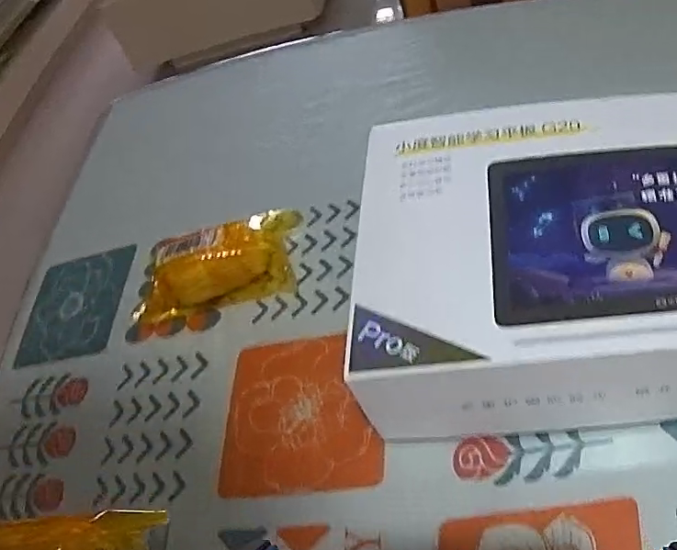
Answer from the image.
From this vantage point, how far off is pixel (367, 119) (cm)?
Somewhere near 53.3 centimeters.
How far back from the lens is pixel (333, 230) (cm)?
Pixel (333, 230) sits about 46.7 centimeters away.
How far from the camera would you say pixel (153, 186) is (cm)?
That's 57.3 centimeters.
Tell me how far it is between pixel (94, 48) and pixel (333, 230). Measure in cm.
About 267.0 centimeters, straight-line.
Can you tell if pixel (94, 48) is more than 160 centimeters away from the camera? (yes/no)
Yes
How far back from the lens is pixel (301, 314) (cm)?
Roughly 43.0 centimeters.
